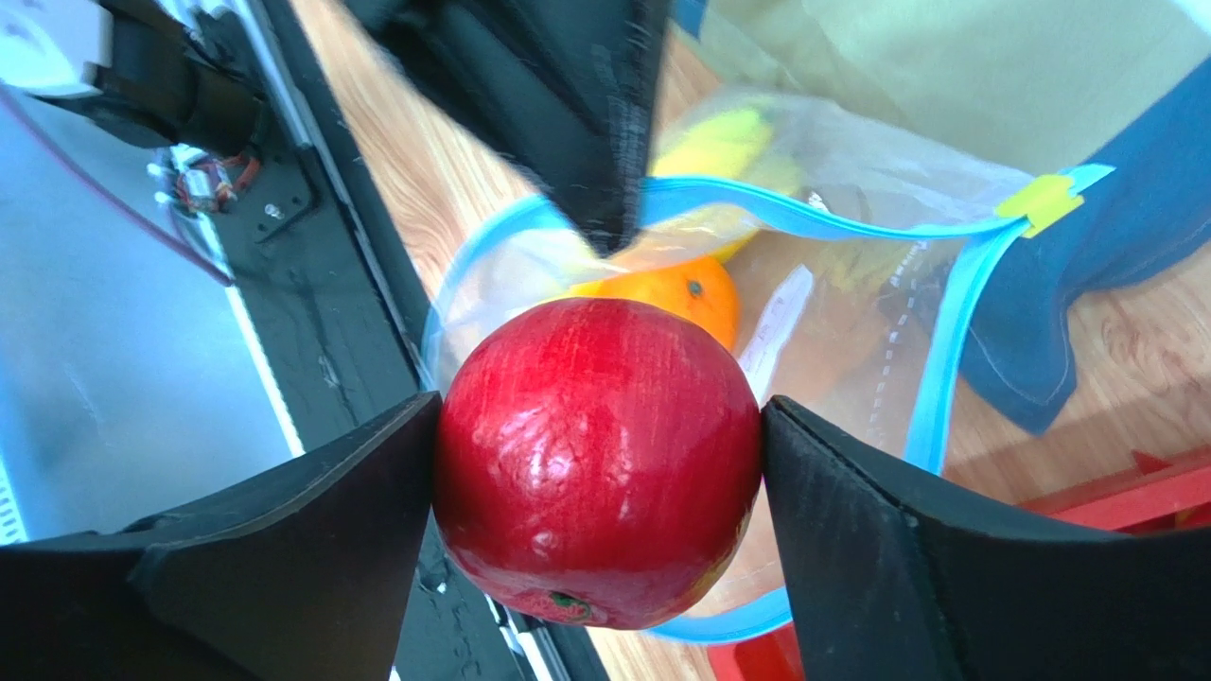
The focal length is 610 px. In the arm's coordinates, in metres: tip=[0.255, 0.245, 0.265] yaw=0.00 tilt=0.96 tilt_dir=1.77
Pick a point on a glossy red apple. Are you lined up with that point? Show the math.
Glossy red apple: at (597, 462)
Spot straight below the gripper: (595, 408)
Gap right in the image ~ 0.012 m
Gap up in the image ~ -0.007 m
Image right, in the arm's axes = (cos(yaw), sin(yaw)) = (cos(0.00), sin(0.00)) = (1.000, 0.000)
Image up, in the arm's axes = (-sin(yaw), cos(yaw)) = (0.000, 1.000)
Move = gap right * image right + gap up * image up = 0.012 * (1.000, 0.000) + (-0.007) * (0.000, 1.000) = (0.012, -0.007) m
Goal = tip + move = (0.255, 0.245) + (0.012, -0.007) = (0.267, 0.238) m
Distance to move = sqrt(0.012**2 + (-0.007)**2) = 0.014 m
Lined up (within 0.02 m)? 0.014 < 0.02, so yes
